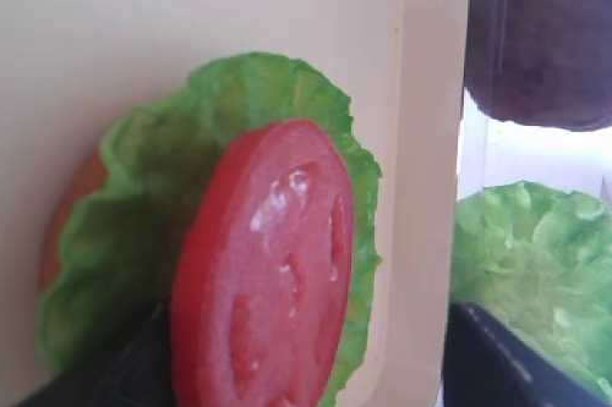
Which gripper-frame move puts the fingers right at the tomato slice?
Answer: Left by 1.0 cm, up by 1.0 cm, back by 0.3 cm
